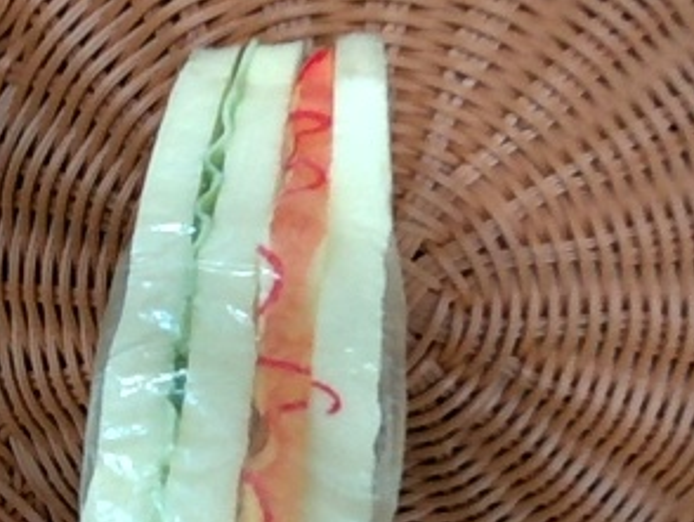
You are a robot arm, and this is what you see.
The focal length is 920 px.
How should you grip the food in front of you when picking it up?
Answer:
Grip it gently across its sides so the soft layers aren't squashed.
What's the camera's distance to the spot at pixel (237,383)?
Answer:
15.9 cm.
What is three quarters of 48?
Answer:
It's 36.
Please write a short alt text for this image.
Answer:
A plastic-wrapped layered sandwich on brown wickerwork.
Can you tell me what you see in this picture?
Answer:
I see a layered white-bread sandwich with green and orange-red fillings in clear plastic wrap, resting on a brown woven wicker surface.
